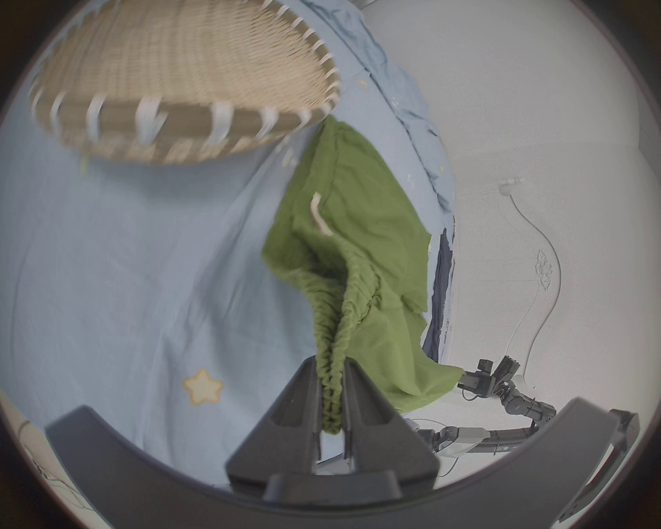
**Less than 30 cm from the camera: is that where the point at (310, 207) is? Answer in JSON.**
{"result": true}

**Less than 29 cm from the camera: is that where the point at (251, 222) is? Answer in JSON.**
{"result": true}

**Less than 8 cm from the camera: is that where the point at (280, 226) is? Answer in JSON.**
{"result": false}

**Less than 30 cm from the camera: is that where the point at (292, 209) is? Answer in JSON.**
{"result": true}

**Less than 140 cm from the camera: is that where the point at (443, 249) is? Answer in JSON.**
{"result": true}

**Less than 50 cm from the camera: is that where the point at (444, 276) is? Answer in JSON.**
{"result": false}

